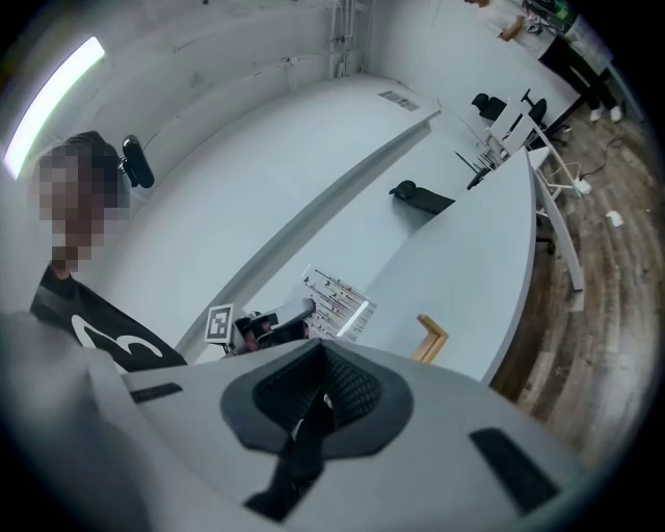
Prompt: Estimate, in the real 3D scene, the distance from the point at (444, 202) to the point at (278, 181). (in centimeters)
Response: 131.3 cm

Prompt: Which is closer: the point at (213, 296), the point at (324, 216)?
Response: The point at (213, 296)

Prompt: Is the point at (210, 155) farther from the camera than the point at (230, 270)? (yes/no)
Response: Yes

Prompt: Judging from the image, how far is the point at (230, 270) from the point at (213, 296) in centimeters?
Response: 21.7 cm

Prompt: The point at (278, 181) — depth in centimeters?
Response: 109.5 cm

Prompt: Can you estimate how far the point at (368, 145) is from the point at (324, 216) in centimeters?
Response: 78.1 cm

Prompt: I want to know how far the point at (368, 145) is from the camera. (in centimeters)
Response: 118.2 cm

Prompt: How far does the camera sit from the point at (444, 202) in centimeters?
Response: 104.5 cm

